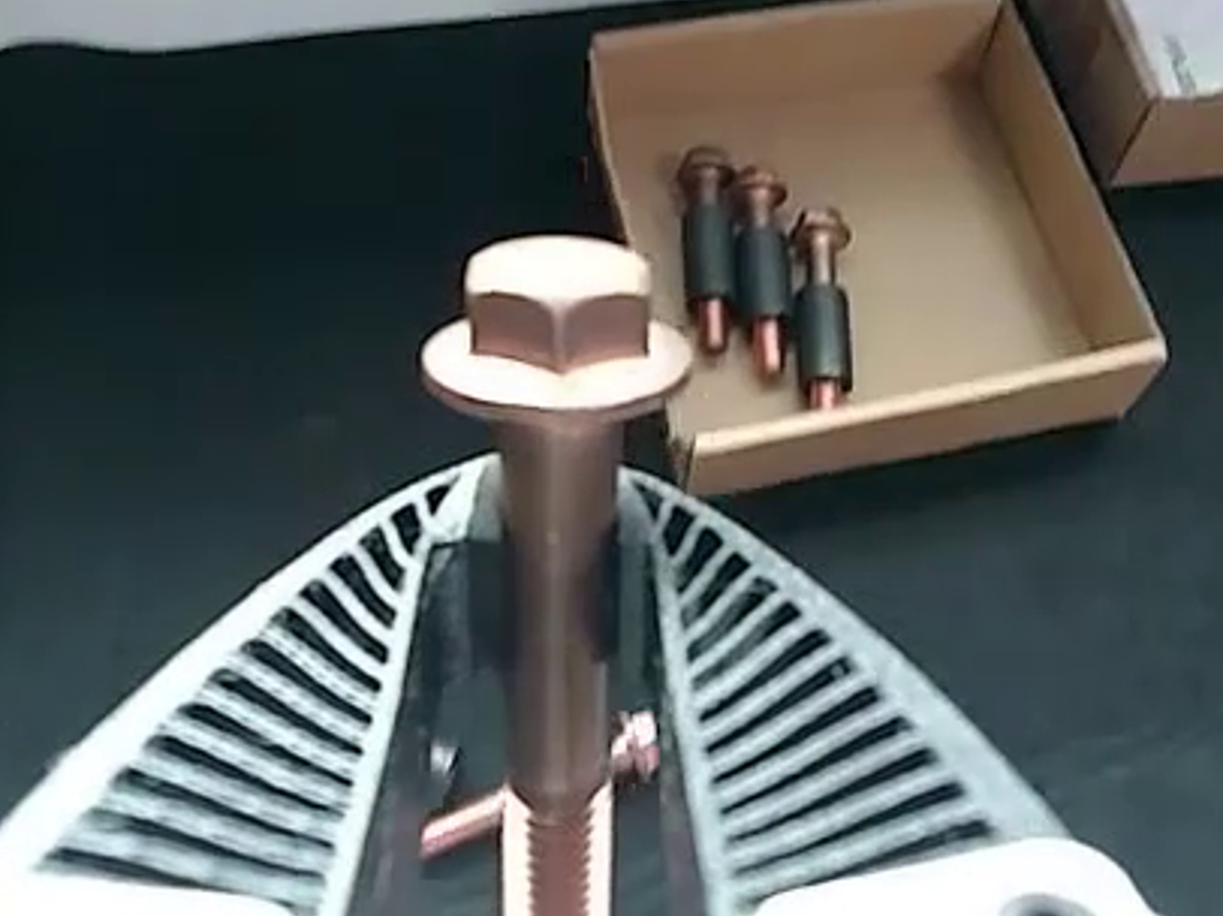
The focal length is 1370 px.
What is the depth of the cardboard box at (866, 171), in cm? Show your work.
Physical span ≈ 15.2 cm
Endpoints: (833, 3), (922, 452)
Span in the image = sqrt((922 - 833)^2 + (452 - 3)^2) = 458 px
Depth = focal length * physical span / span in the image = 1370 * 15.2 / 458 = 45.5 cm
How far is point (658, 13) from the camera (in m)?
0.511
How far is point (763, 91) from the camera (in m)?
0.481
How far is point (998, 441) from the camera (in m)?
0.442
